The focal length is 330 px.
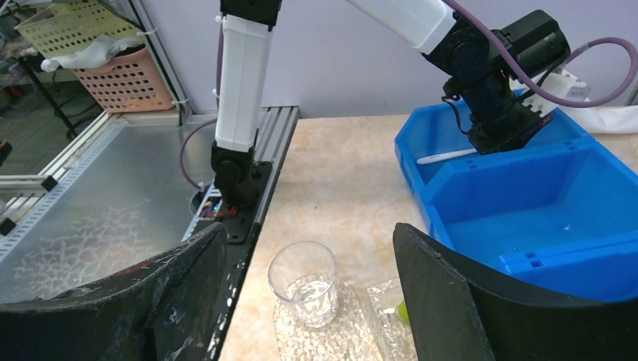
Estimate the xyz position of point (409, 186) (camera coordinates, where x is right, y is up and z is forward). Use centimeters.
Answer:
(15.1, -1.0, 55.8)

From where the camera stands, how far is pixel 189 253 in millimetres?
104

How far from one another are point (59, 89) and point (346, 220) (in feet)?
11.304

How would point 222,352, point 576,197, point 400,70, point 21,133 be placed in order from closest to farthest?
1. point 222,352
2. point 576,197
3. point 400,70
4. point 21,133

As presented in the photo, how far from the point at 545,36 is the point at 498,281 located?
42.6cm

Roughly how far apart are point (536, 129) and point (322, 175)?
1.164ft

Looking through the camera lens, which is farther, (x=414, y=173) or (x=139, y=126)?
(x=139, y=126)

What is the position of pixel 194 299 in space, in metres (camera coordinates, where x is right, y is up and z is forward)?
(-0.040, -0.038, 0.107)

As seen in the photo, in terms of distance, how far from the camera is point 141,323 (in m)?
0.075

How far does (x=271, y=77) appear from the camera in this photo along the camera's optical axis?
30.94 inches

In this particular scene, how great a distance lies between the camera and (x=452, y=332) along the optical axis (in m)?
0.087

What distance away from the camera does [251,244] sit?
21.64 inches

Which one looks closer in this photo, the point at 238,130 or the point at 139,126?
the point at 238,130

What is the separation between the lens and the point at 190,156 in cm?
74.7

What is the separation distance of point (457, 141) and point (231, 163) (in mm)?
399

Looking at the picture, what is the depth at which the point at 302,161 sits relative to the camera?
68.1cm

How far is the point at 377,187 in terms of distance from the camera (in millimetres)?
597

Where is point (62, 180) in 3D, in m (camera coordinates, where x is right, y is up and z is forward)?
(-0.579, 0.001, 0.748)

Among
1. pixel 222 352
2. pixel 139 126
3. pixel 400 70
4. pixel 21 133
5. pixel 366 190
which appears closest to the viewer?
pixel 222 352

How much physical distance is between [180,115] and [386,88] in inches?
20.30

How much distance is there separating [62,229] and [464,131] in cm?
76.9

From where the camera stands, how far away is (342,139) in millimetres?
713

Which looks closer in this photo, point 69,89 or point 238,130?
point 238,130
